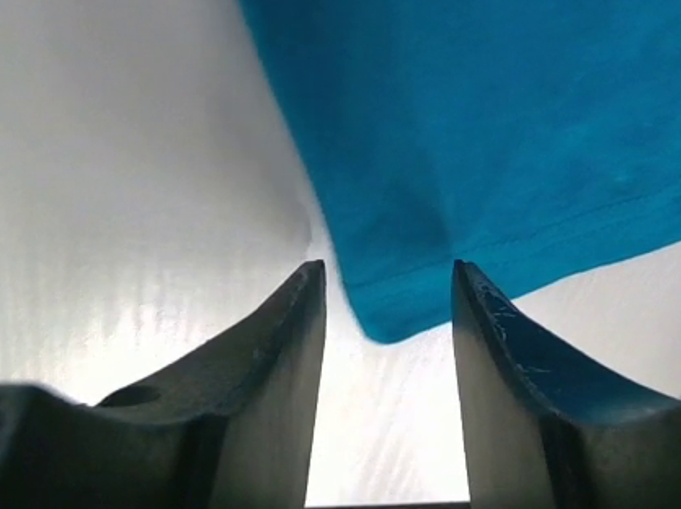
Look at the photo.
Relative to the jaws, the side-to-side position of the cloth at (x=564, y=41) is 41 mm to the right.
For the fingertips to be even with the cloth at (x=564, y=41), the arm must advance 40 mm.
